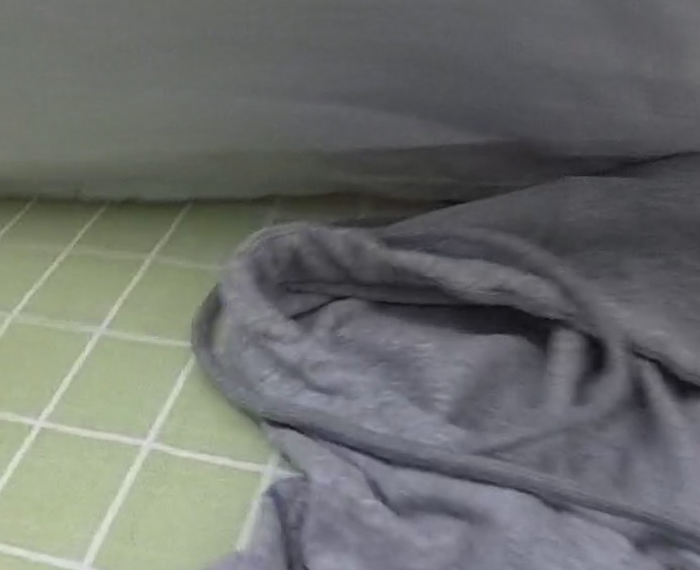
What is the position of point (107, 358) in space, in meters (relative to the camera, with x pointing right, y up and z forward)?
(-0.084, -0.024, 0.255)

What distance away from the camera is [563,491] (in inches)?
7.55

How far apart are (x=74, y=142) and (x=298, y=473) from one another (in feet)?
0.587

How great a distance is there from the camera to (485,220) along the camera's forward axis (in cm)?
27.6

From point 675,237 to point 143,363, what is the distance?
7.79 inches

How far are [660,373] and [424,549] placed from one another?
0.107 meters

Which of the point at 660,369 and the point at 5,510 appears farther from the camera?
the point at 660,369

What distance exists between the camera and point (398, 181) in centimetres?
30.5

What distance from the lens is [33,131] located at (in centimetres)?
30.2

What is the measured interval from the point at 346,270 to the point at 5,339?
0.127 m

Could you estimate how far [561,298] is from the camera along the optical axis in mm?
242

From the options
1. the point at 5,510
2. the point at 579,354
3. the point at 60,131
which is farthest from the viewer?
the point at 60,131

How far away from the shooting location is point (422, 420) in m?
0.215

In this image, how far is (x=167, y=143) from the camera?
29.7 cm

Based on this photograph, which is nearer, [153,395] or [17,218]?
[153,395]

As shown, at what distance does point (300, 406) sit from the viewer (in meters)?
0.221

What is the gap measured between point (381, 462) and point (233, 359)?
0.064 m

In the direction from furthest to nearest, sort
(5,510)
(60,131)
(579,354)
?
1. (60,131)
2. (579,354)
3. (5,510)

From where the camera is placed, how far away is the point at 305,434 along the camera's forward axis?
21.9cm

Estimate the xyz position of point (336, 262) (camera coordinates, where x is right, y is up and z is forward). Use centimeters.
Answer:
(-0.4, 0.8, 25.7)

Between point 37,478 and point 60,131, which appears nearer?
point 37,478

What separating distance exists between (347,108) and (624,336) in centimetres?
12.4

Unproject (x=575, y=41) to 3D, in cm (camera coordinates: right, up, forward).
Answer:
(7.2, 8.0, 22.8)
